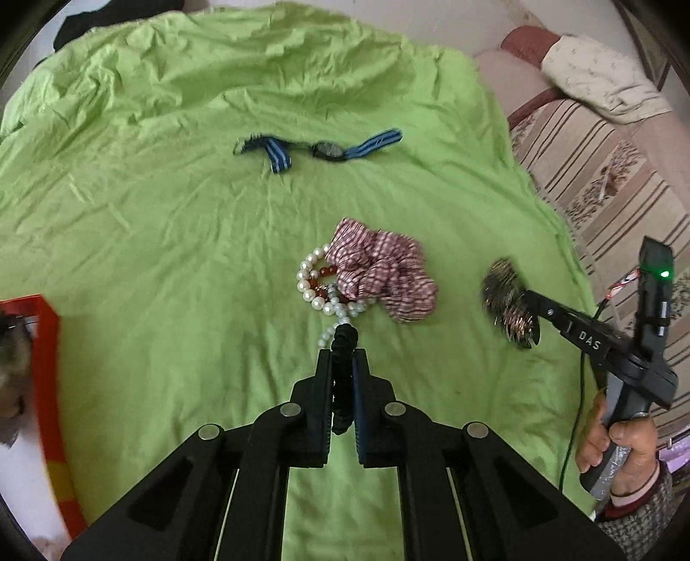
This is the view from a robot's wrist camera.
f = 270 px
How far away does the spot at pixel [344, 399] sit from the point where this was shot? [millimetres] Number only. 112
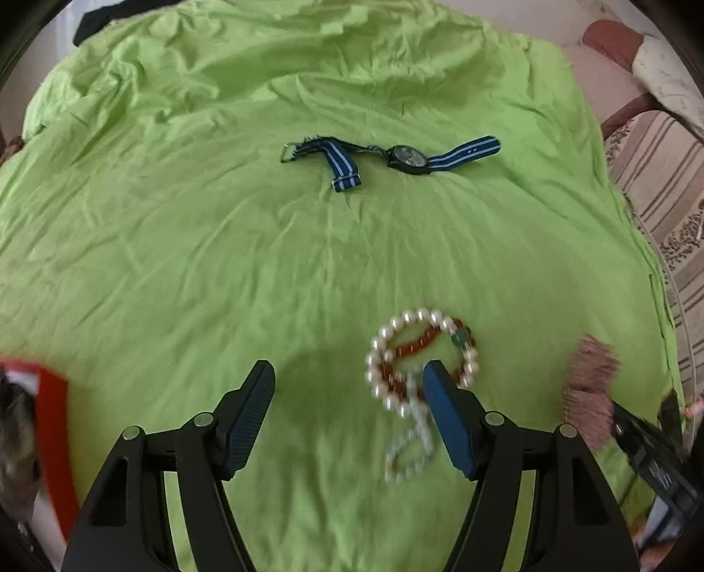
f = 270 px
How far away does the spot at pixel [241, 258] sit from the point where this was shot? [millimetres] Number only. 158
